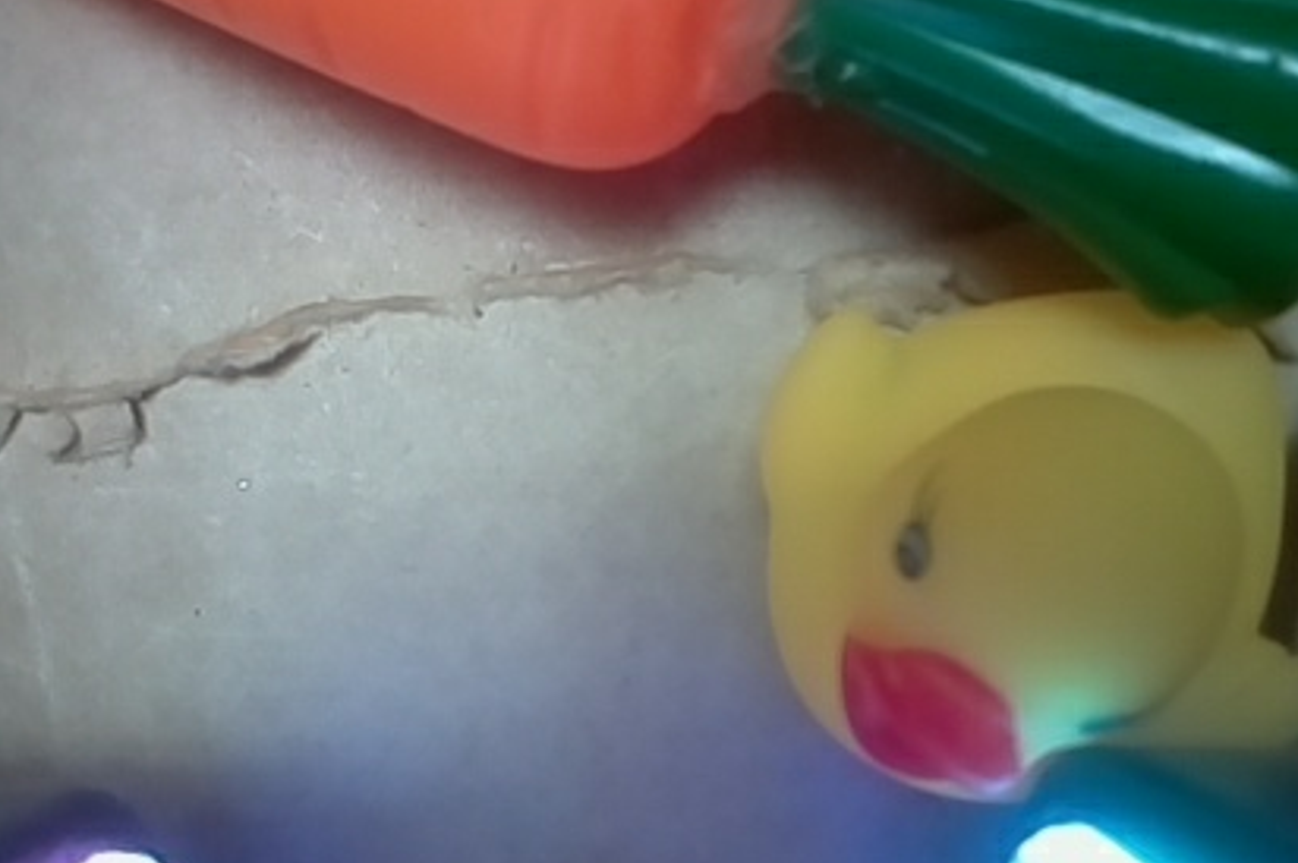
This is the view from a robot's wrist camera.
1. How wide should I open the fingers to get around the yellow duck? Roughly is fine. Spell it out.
three centimetres
